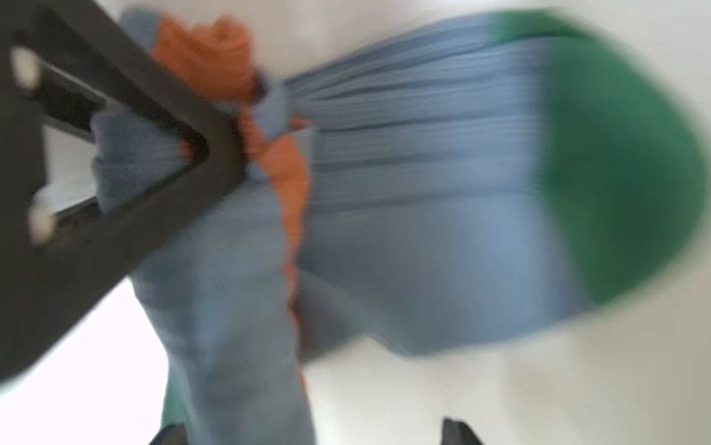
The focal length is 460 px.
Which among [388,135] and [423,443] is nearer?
[388,135]

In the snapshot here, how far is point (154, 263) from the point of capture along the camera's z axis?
105 mm

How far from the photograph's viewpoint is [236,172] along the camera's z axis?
115 millimetres

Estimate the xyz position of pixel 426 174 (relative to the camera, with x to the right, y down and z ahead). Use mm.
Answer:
(21, -14, 142)

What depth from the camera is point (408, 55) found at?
137 millimetres

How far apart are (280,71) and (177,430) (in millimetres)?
96

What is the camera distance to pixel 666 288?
167 millimetres

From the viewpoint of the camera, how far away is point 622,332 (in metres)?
0.17

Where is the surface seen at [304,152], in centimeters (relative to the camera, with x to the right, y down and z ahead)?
(-1.4, -1.9, 12.7)

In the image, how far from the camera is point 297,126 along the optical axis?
0.435 feet

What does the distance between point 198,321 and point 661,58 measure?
15.5cm

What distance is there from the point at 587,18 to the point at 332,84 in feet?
0.26

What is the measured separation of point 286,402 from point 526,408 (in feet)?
0.31

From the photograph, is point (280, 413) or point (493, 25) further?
point (493, 25)

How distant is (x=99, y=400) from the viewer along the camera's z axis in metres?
0.15

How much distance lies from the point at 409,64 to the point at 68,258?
105 mm

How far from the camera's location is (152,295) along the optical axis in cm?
10.7

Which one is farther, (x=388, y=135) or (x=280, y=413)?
(x=388, y=135)

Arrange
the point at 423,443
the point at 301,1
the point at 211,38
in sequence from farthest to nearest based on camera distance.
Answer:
the point at 423,443 > the point at 301,1 > the point at 211,38

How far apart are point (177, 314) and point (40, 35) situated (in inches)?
2.45

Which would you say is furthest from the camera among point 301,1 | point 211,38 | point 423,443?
point 423,443

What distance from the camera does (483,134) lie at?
140mm

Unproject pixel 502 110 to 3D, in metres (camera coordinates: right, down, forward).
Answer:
(0.043, -0.031, 0.139)
